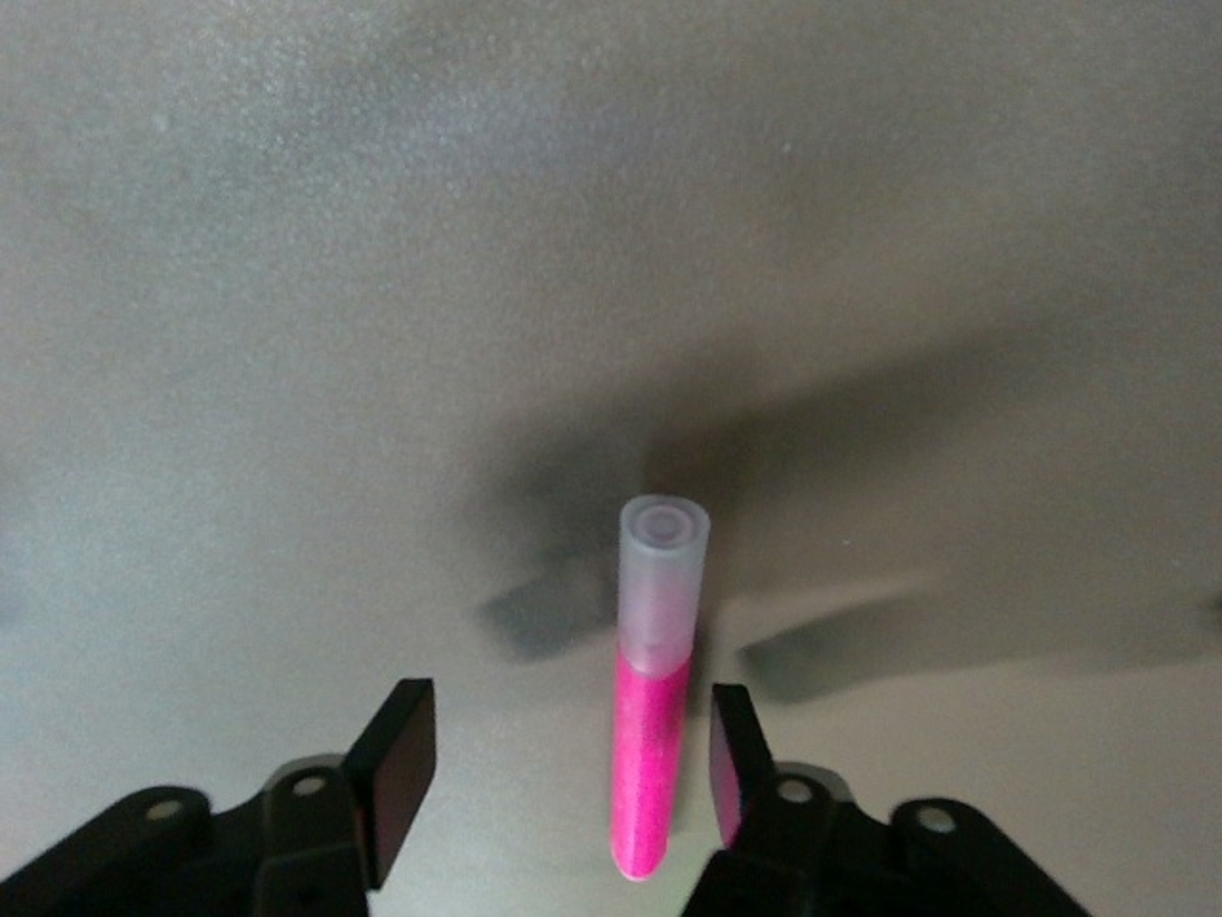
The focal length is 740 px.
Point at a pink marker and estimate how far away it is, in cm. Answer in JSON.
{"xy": [663, 530], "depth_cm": 12.6}
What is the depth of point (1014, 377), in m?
0.104
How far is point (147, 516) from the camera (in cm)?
16.7
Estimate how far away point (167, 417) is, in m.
0.145
